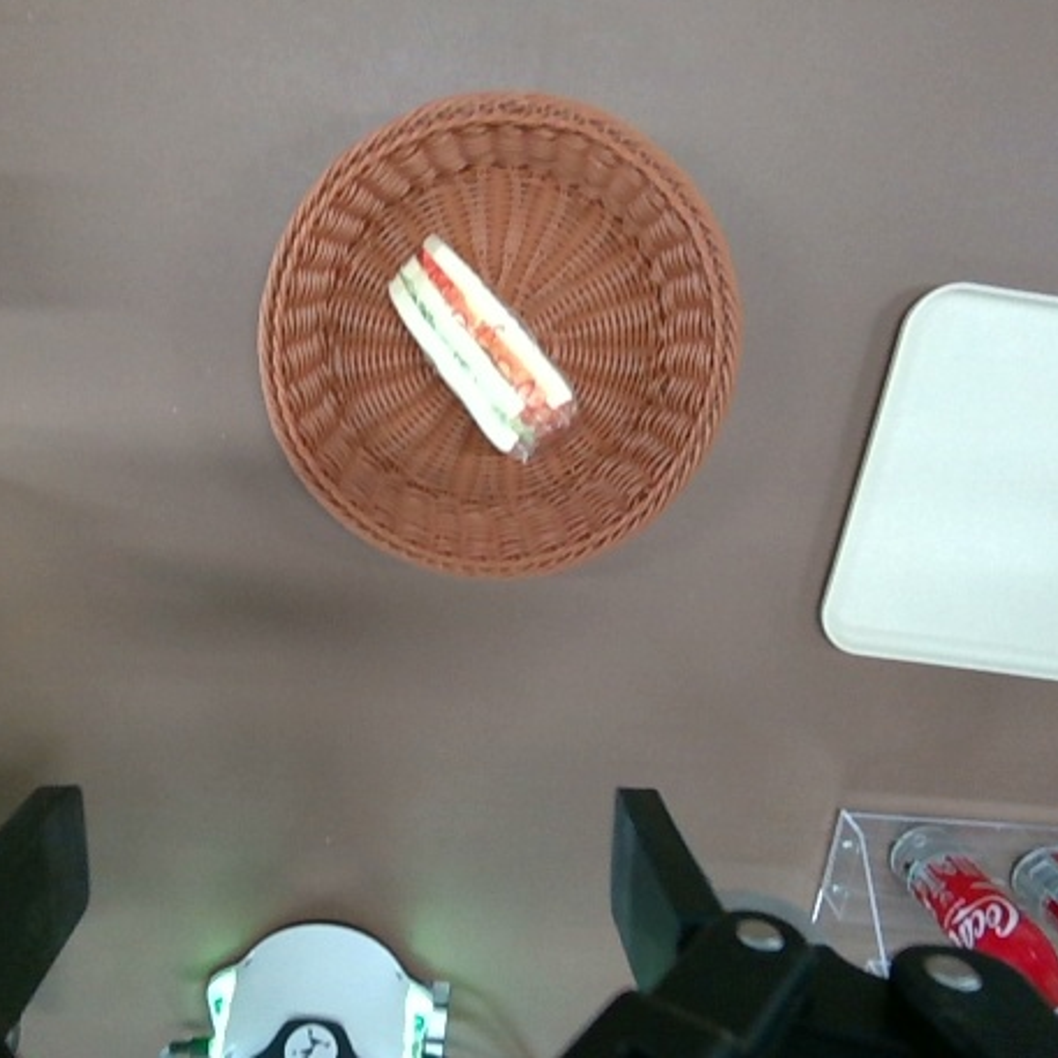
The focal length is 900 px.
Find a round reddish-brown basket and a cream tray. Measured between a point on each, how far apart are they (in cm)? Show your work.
Round reddish-brown basket: at (348, 410), depth ≈ 60.2 cm
Cream tray: at (1019, 503), depth ≈ 62.9 cm
Difference in the image plane ≈ 47.4 cm
Depth difference = 62.9 - 60.2 = 2.7 cm
Total distance = √(difference in the image plane² + depth difference²) = √(47.4² + 2.7²) = 47.5 cm
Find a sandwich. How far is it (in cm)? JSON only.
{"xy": [480, 346], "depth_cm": 51.2}
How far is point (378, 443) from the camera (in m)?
0.609
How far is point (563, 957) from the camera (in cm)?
74.5
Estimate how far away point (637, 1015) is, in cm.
8.5
